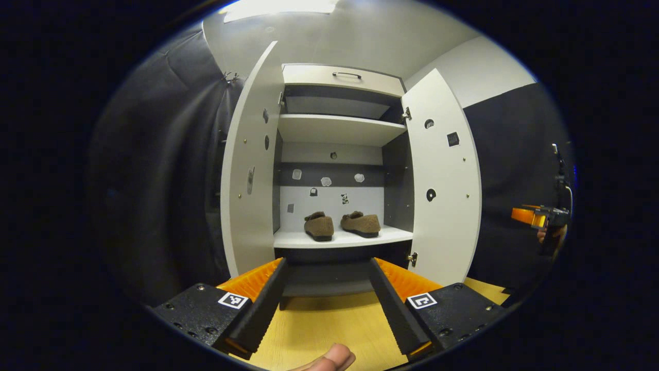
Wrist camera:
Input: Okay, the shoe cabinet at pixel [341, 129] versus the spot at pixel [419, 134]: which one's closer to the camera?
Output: the spot at pixel [419, 134]
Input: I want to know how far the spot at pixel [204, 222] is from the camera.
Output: ~24.2 inches
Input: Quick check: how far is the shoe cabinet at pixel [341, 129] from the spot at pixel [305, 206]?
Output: ~16.7 inches
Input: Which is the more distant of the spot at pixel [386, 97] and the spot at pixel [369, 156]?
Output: the spot at pixel [369, 156]
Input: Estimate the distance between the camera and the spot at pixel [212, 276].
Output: ~21.8 inches
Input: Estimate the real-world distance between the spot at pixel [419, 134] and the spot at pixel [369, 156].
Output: ~13.8 inches
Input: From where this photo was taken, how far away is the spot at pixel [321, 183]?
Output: ~30.6 inches
